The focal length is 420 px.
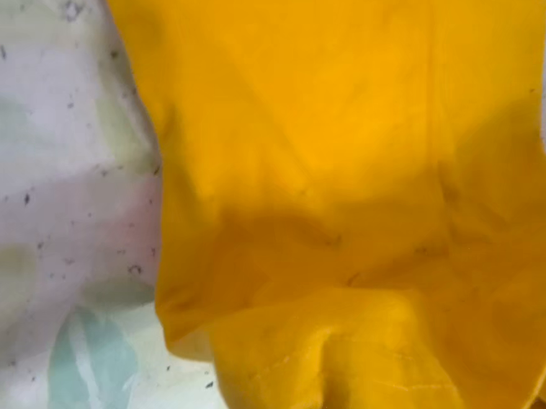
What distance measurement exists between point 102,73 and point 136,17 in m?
0.017

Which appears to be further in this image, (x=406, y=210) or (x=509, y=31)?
(x=509, y=31)

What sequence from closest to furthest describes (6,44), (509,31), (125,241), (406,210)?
(6,44), (125,241), (406,210), (509,31)

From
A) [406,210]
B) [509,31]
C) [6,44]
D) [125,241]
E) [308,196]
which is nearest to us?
[6,44]

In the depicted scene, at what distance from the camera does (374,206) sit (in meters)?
0.164

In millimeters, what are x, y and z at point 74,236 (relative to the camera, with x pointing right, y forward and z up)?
(-56, 120, -9)

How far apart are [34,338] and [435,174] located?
15.7cm

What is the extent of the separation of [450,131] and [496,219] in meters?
0.046

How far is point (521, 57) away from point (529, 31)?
0.013 meters

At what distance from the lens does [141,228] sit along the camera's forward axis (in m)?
0.129

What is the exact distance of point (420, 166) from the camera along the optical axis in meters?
0.173

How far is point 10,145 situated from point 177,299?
2.44 inches

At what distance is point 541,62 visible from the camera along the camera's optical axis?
0.684 ft

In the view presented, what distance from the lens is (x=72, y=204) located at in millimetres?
118

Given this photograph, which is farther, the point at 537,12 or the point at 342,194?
the point at 537,12

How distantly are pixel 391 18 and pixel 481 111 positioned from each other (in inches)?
2.62

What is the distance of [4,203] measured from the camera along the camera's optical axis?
110mm

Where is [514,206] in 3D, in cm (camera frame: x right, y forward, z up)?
(11.3, 19.3, -0.1)

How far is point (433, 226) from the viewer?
7.00 inches

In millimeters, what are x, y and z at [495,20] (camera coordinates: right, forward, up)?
(99, 185, 77)

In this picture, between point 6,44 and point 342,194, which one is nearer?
point 6,44

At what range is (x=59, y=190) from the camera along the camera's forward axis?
116mm

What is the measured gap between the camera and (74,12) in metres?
0.110
